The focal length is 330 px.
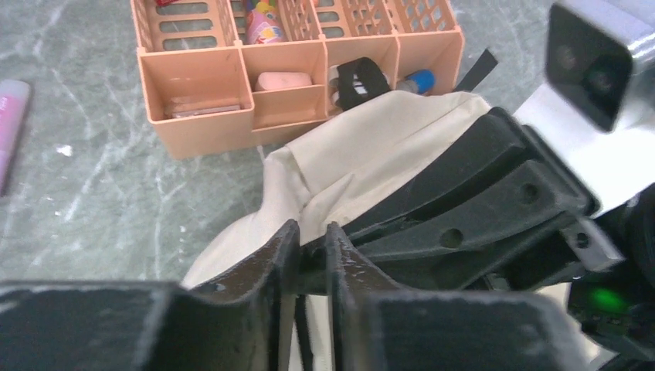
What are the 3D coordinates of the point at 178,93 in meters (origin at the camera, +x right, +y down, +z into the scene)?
(-0.150, -0.095, 0.337)

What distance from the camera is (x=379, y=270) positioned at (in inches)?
3.48

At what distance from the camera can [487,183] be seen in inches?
5.55

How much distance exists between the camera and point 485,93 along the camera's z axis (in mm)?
468

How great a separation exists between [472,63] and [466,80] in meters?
0.107

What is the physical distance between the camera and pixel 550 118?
0.473 ft

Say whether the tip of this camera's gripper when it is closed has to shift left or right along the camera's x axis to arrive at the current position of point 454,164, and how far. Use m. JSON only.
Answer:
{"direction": "right", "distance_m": 0.062}

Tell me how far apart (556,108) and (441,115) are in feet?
0.557

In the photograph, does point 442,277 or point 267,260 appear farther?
point 442,277

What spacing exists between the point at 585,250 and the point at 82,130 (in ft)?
1.326

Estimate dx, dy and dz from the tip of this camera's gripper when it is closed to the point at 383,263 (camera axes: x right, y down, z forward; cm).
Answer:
(3.2, 1.7, 0.3)

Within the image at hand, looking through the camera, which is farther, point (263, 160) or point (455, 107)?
point (263, 160)

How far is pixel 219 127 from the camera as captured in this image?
299mm

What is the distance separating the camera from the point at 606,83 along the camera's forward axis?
0.374 feet

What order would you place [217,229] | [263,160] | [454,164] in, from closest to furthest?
[454,164] < [217,229] < [263,160]

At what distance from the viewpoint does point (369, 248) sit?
144 mm

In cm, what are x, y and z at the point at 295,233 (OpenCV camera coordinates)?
(-1.2, 1.7, 12.6)

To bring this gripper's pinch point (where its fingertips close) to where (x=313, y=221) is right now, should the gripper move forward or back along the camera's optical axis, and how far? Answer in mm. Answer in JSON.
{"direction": "forward", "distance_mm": 133}

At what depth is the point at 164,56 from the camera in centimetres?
28.0

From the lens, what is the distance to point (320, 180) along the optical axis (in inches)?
11.67

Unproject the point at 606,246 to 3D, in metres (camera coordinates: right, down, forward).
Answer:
(0.100, 0.021, 0.117)

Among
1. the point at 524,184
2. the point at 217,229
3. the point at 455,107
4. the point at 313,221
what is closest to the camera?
the point at 524,184

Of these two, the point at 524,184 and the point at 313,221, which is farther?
the point at 313,221

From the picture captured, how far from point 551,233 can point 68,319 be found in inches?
5.89

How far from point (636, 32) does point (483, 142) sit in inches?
2.21

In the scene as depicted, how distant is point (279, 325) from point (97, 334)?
5.7cm

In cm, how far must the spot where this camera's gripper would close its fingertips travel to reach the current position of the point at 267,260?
5.5
